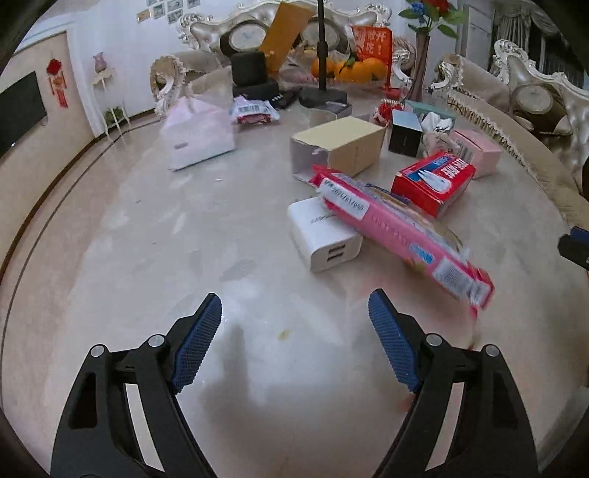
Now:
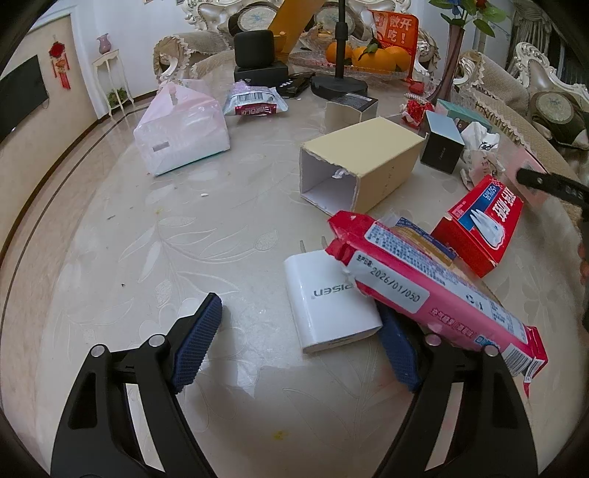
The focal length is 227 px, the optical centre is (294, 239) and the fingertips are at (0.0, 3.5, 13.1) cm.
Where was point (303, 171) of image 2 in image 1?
[293, 157]
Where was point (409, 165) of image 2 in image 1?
[373, 149]
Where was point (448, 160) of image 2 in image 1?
[411, 146]
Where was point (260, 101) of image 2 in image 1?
[257, 112]
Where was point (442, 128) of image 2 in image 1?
[403, 120]
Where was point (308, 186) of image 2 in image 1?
[297, 168]
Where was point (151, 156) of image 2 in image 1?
[173, 154]
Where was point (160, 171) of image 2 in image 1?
[180, 165]
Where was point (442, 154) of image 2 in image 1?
[405, 142]
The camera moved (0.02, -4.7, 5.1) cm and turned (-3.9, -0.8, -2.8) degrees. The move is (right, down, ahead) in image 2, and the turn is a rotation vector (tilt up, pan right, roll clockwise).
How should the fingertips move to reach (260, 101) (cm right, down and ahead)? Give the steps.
Same point in image 1: (257, 112)
Lens distortion: noticeable, but triangulation still works here
Corrected for the turn = (257, 112) rotated by (3.9, 0.8, 2.8) degrees = (266, 89)
Shift in y = 89 − 101 = -12 px
Pixels from centre = 89 − 239 = -150 px
Depth = (focal length × move down − pixels from centre × move ahead) ÷ shift = (227 × (-4.7) − (-150) × 5.1) ÷ (-12) = (-1066.9 − (-765)) ÷ (-12) = -301.9 ÷ (-12) = 25.2 cm
Right of the camera ≈ -4.4 cm
Down from the camera ≈ -17.9 cm
From the fingertips = (right, down, depth) − fingertips = (-4.4, -17.9, 25.2) − (0.0, 3.5, 13.1) = (-4.4, -21.4, 12.1) cm
If I closed now, would that point be between the fingertips? no
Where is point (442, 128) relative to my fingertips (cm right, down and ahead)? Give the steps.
Same point in image 1: (403, 120)
Lens distortion: too large to triangulate
Depth ≈ 18.0 cm
Right of the camera ≈ 15.6 cm
Down from the camera ≈ -11.7 cm
From the fingertips = (right, down, depth) − fingertips = (15.6, -11.7, 18.0) − (0.0, 3.5, 13.1) = (15.6, -15.2, 4.9) cm
If I closed now, would that point be between the fingertips? no
